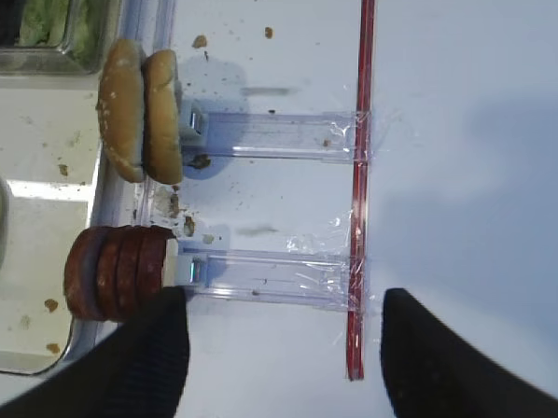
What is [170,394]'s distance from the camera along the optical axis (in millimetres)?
105

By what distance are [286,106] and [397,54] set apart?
0.304 feet

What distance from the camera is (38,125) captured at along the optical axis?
37.5 cm

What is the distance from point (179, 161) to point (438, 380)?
9.28 inches

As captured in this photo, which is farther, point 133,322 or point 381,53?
point 381,53

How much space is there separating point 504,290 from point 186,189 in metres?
0.238

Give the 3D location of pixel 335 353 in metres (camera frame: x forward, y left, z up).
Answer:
(0.317, -0.039, -0.099)

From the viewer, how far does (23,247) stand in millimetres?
359

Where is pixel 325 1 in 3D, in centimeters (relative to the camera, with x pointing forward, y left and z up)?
(36.0, -3.7, 16.5)

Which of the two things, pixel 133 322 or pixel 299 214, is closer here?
pixel 133 322

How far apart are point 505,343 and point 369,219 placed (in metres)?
0.120

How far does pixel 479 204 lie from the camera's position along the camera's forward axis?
32.0cm

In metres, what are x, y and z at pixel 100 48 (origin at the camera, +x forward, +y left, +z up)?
(0.376, 0.147, 0.133)

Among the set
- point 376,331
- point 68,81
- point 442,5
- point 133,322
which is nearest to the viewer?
point 133,322

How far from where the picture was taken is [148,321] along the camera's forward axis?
0.319 ft

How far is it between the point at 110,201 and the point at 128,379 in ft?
0.966

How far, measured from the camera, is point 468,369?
8.0cm

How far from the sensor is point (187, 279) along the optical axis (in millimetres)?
296

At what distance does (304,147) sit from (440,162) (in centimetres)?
10.0

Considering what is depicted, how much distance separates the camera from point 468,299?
1.021 ft

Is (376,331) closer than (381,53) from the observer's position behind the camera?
Yes

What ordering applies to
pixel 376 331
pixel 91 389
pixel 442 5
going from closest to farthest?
pixel 91 389, pixel 376 331, pixel 442 5

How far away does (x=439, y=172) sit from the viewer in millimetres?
327
